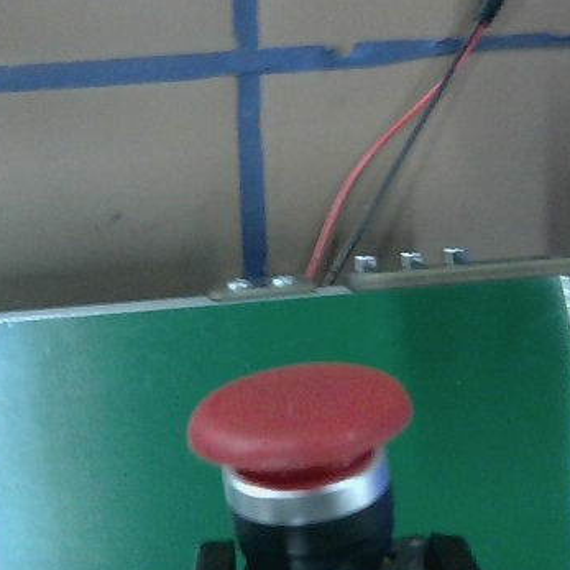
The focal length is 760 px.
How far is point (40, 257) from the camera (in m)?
0.31
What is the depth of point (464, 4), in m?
0.30
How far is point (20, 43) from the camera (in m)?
0.30
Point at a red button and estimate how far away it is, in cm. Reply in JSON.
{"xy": [301, 426], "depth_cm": 13.9}
